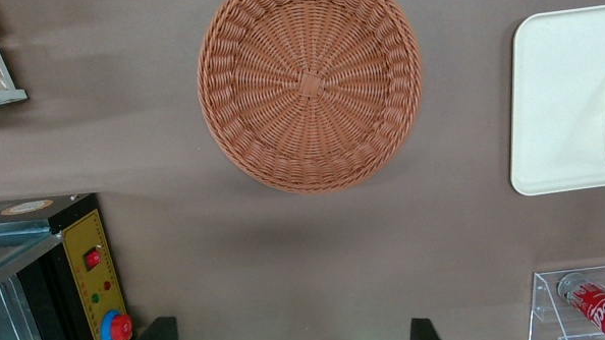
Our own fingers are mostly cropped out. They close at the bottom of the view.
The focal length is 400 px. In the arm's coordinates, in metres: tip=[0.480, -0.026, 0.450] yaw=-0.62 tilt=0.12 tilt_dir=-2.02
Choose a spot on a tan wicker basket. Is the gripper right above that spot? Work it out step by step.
Tan wicker basket: pixel (309, 74)
Going straight down, the gripper lands at: (310, 150)
Offset right in the image ≈ 0.001 m
Offset up in the image ≈ 0.107 m
Image right, in the arm's axes = (cos(yaw), sin(yaw)) = (cos(-0.62), sin(-0.62)) = (0.814, -0.581)
Image up, in the arm's axes = (-sin(yaw), cos(yaw)) = (0.581, 0.814)
Move = offset right × image right + offset up × image up = 0.001 × (0.814, -0.581) + 0.107 × (0.581, 0.814) = (0.063, 0.087) m
Target = tip + move = (0.480, -0.026) + (0.063, 0.087) = (0.543, 0.061) m
Distance to move = √(0.063² + 0.087²) = 0.107 m
Lined up (within 0.02 m)? 0.107 ≥ 0.02, so no
